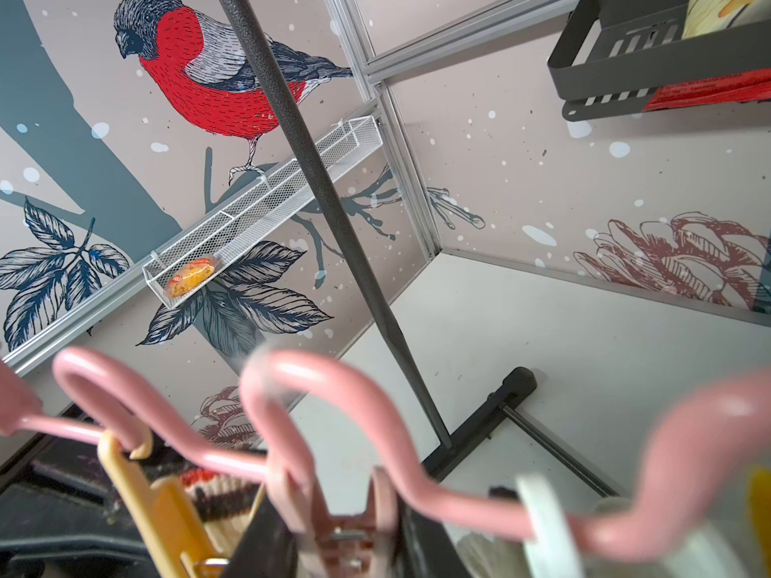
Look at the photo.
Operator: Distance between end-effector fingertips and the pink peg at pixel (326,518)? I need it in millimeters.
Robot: ~23 mm
